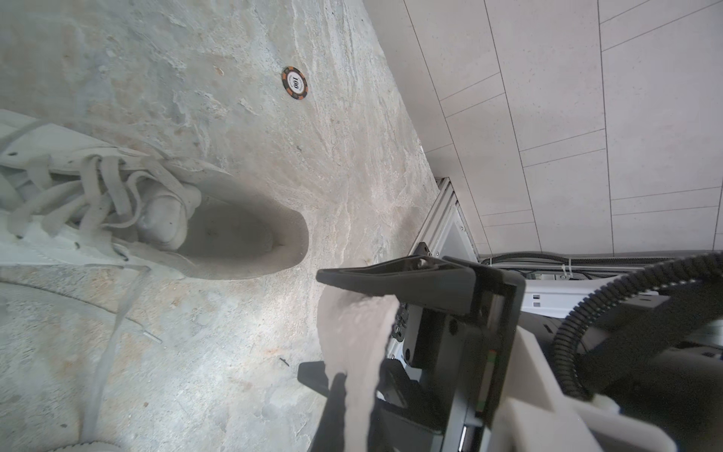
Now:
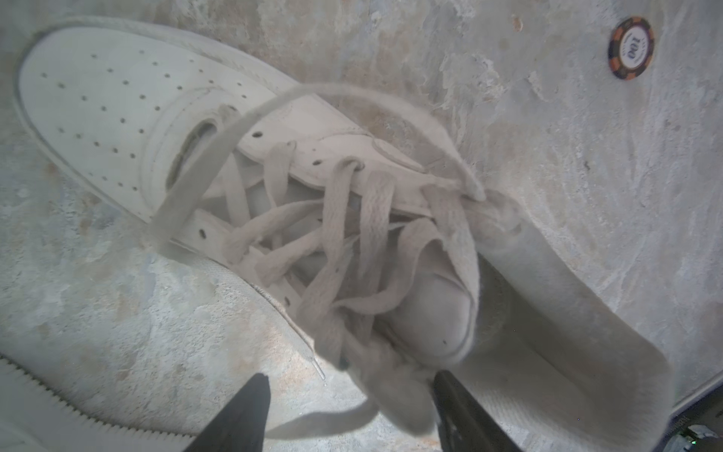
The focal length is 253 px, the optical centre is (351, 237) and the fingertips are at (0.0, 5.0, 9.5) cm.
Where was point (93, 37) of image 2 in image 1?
out of view
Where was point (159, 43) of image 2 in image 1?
out of view
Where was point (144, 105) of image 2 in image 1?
out of view
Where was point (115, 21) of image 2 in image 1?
out of view
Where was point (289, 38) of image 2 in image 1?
[18, 87]
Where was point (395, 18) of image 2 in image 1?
[122, 70]
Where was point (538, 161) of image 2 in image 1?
[268, 150]
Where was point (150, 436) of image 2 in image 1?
out of view
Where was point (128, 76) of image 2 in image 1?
out of view
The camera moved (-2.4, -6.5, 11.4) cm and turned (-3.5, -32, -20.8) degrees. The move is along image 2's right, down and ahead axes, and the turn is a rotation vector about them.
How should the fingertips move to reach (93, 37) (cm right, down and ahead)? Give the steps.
Match in image 1: out of view, so can't triangulate
Estimated depth: about 11.8 cm
Right of the camera: about -12.0 cm
Down from the camera: about -8.8 cm
Offset = (right, down, depth) - fingertips = (-12.0, -8.8, 11.8) - (0.0, 5.0, 9.5) = (-12.0, -13.8, 2.3) cm
Is that point where the fingertips would close? no
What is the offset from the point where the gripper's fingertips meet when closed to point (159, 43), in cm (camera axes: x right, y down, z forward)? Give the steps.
Match in image 1: out of view, so can't triangulate
Estimated depth: about 12.4 cm
Right of the camera: about -9.4 cm
Down from the camera: about -8.9 cm
Offset = (right, down, depth) - fingertips = (-9.4, -8.9, 12.4) - (0.0, 5.0, 9.5) = (-9.4, -13.9, 2.9) cm
Is that point where the fingertips would close? no
